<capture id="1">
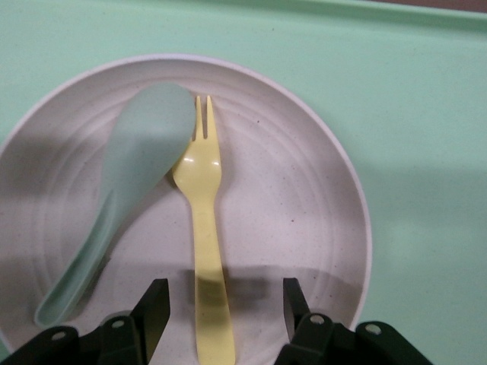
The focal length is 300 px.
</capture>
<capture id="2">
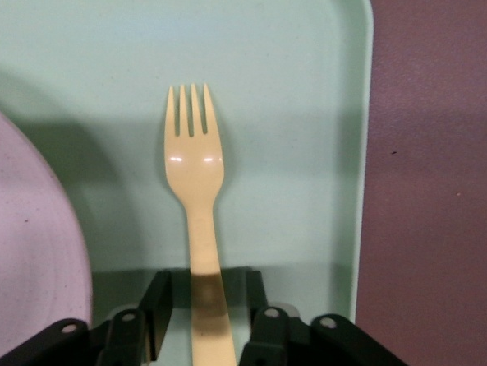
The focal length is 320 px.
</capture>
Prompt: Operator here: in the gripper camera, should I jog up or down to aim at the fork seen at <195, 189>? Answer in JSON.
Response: {"result": "up"}

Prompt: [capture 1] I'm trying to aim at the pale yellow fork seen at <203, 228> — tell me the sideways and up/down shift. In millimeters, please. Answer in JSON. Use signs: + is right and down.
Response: {"right_mm": -11, "down_mm": -37}

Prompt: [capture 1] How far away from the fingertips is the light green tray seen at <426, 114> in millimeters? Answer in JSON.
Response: {"result_mm": 151}

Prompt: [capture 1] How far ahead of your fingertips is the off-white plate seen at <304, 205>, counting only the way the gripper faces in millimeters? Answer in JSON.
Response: {"result_mm": 9}

